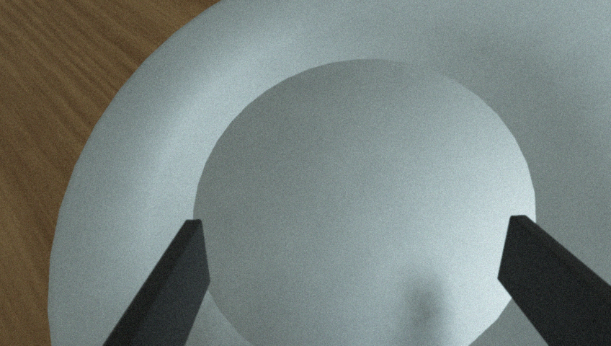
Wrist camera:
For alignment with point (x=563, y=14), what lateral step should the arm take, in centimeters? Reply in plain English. Relative to the jaws, the side-to-side position of point (x=563, y=14) is 8 centimeters to the right.
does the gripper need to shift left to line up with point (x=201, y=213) yes
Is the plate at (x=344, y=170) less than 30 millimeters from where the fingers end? no
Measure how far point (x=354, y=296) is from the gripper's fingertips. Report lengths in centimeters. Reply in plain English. Point (x=354, y=296) sits 4 centimeters from the gripper's fingertips.
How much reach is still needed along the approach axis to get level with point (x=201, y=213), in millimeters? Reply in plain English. In the gripper's forward direction, the gap from the tips to point (x=201, y=213) measures 61 millimeters.
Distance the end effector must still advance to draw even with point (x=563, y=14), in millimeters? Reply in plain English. Along where the gripper points, the separation between its tips and point (x=563, y=14) is 73 millimeters.
